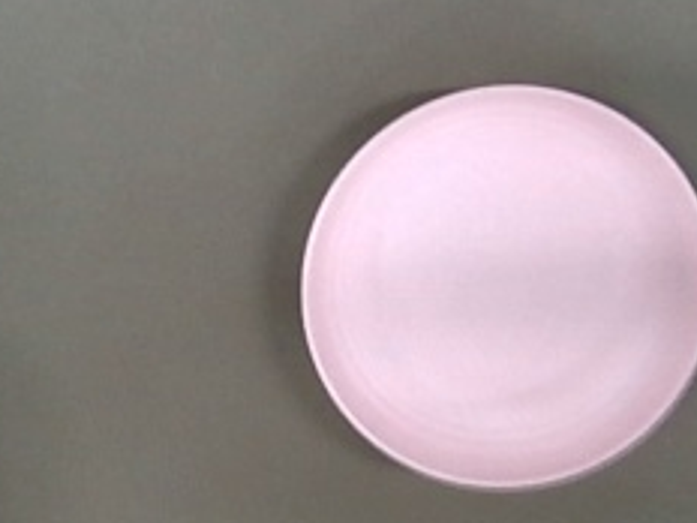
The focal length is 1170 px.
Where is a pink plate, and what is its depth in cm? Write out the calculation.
Position in the image: (509, 250)
Edges: (509, 85), (509, 488)
Size in pixels = 488 − 85 = 403 px
Actual size ≈ 20.1 cm
Distance from the camera = focal length × actual size / size in pixels = 1170 × 20.1 / 403 = 58.4 cm
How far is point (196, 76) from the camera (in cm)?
55.5
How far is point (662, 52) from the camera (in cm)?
56.8
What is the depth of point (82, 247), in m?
0.567
